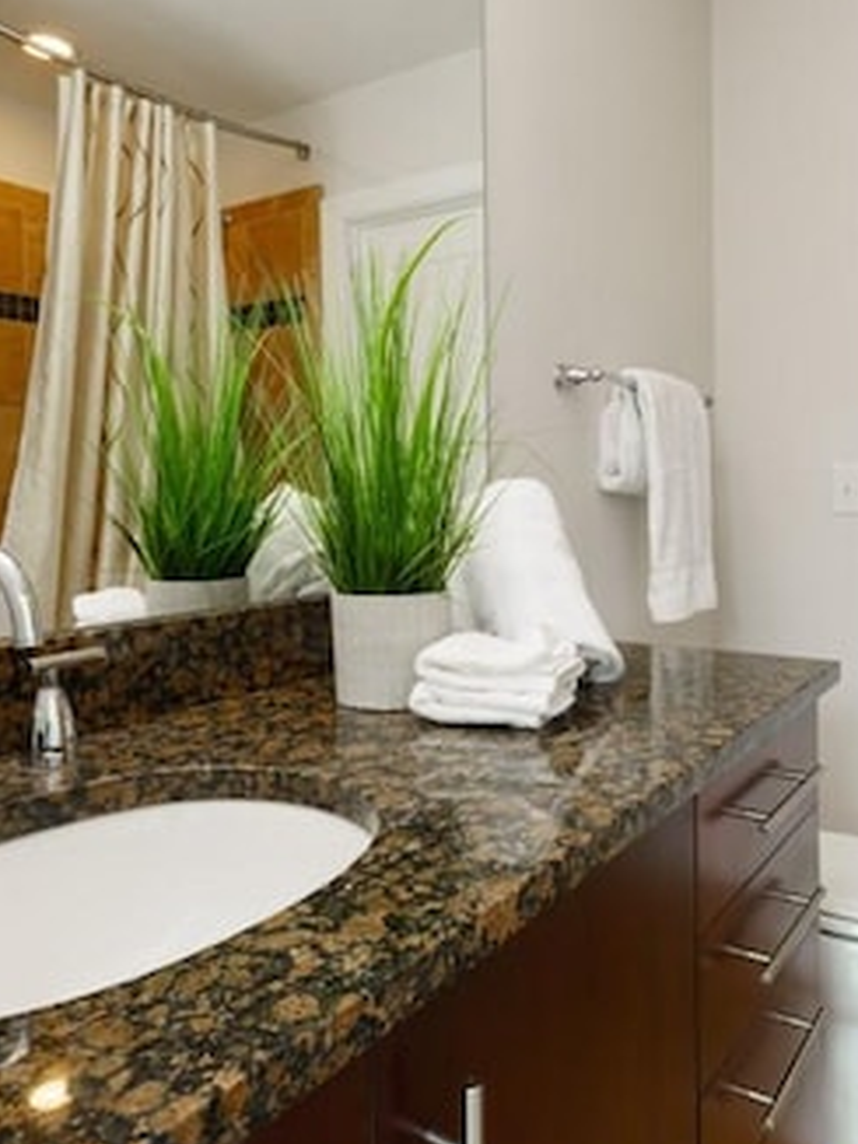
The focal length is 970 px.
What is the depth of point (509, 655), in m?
1.05
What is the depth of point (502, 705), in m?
1.03
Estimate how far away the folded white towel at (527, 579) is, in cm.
126.6
